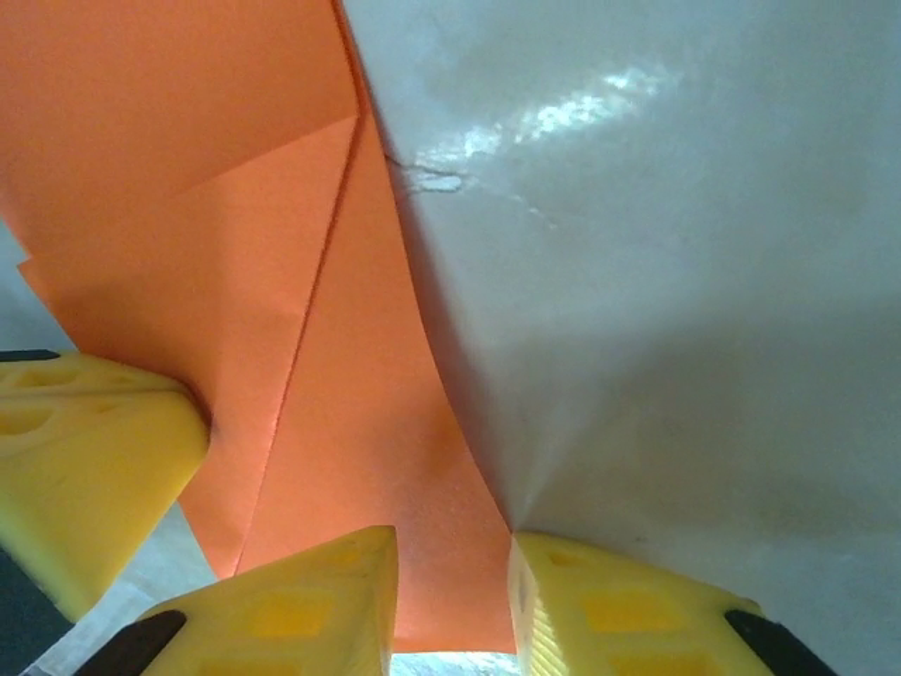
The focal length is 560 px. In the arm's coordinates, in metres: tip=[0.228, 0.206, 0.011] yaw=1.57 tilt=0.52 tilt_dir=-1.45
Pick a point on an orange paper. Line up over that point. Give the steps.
Orange paper: at (199, 203)
Where the gripper would land: (462, 542)
Gap right in the image ~ -0.047 m
Gap up in the image ~ 0.053 m
Image right, in the arm's axes = (cos(yaw), sin(yaw)) = (cos(1.57), sin(1.57)) = (0.001, 1.000)
Image up, in the arm's axes = (-sin(yaw), cos(yaw)) = (-1.000, 0.001)
Move = gap right * image right + gap up * image up = -0.047 * (0.001, 1.000) + 0.053 * (-1.000, 0.001) = (-0.053, -0.047) m
Target = tip + move = (0.228, 0.206) + (-0.053, -0.047) = (0.175, 0.159) m
Distance to move = sqrt((-0.053)**2 + (-0.047)**2) = 0.071 m
Lined up before the move (within 0.02 m)? 0.071 >= 0.02, so no
